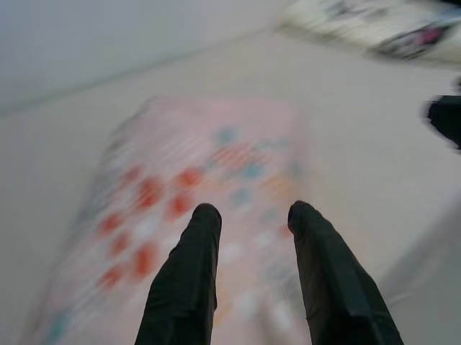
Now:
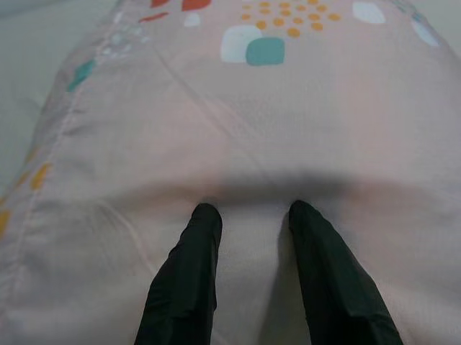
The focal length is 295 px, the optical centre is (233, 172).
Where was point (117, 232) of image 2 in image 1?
out of view
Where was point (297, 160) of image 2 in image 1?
out of view
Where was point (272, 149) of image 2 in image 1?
out of view
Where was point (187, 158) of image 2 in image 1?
out of view
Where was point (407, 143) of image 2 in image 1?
out of view
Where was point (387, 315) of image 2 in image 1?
on the gripper
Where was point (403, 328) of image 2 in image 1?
out of view
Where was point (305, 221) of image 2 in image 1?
on the gripper
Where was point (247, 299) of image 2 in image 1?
out of view
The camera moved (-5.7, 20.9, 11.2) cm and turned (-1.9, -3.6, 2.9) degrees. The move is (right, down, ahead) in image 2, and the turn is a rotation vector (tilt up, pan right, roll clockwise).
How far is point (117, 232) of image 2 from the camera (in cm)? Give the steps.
Match in image 1: out of view, so can't triangulate
Depth by eye ≈ 10.3 cm
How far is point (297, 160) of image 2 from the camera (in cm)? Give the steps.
Match in image 1: out of view, so can't triangulate
Depth by eye ≈ 10.6 cm
